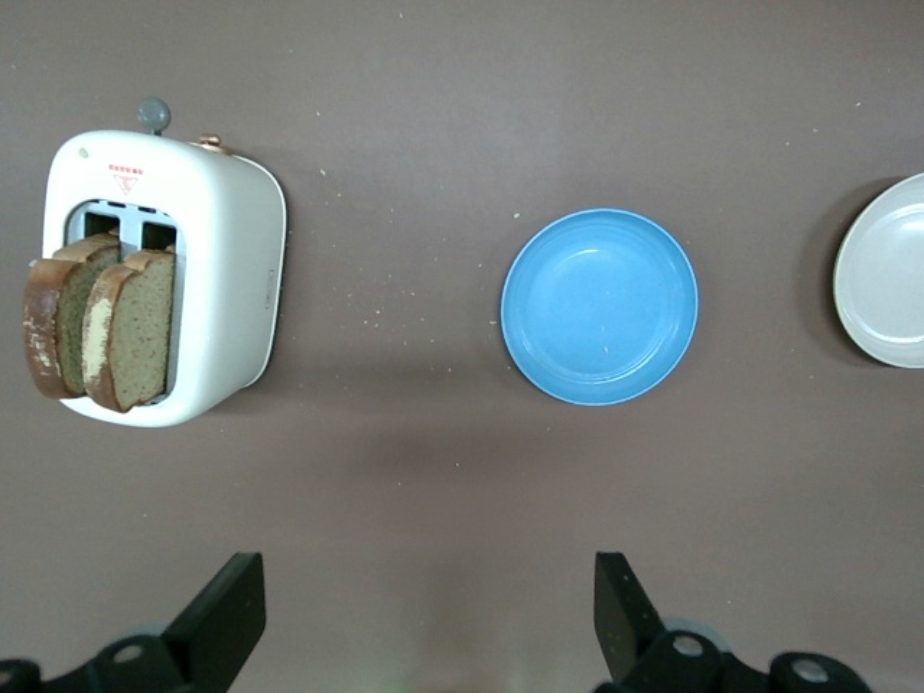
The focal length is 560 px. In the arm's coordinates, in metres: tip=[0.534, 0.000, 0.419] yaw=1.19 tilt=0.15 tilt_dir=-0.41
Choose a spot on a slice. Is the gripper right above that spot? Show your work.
Slice: at (130, 306)
Going straight down, the gripper lands at: (458, 314)
Gap right in the picture: about -0.212 m
Gap up in the picture: about 0.047 m
Picture right, in the arm's axes = (cos(yaw), sin(yaw)) = (cos(1.19), sin(1.19)) = (0.372, 0.928)
Picture up, in the arm's axes = (-sin(yaw), cos(yaw)) = (-0.928, 0.372)
Move = gap right * picture right + gap up * picture up = -0.212 * (0.372, 0.928) + 0.047 * (-0.928, 0.372) = (-0.122, -0.179) m
Target = tip + move = (0.534, 0.000) + (-0.122, -0.179) = (0.412, -0.179) m
Distance to move = sqrt((-0.122)^2 + (-0.179)^2) = 0.217 m
Lined up (within 0.02 m)? 0.217 >= 0.02, so no
